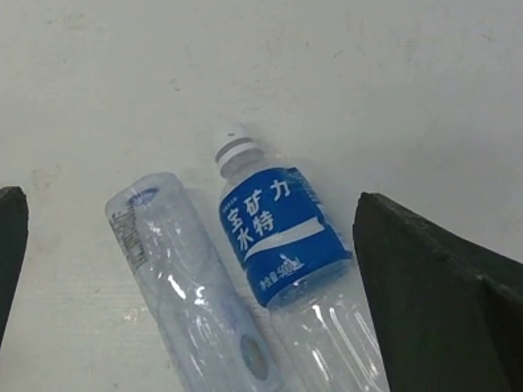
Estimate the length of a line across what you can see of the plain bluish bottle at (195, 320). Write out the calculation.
Actual span ≈ 5.3 cm
Edges: (163, 336), (239, 299)
Span in pixels = √((239 − 163)² + (336 − 299)²) = 85 px
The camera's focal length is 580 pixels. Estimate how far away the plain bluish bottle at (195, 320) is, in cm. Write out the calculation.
Distance from the camera = focal length × actual span / span in pixels = 580 × 5.3 / 85 = 36.2 cm
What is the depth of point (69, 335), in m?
0.397
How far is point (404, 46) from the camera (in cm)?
42.8
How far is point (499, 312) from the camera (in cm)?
7.8
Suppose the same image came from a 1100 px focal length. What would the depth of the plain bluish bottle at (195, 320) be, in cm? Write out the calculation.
Distance from the camera = focal length × actual span / span in pixels = 1100 × 5.3 / 85 = 68.6 cm
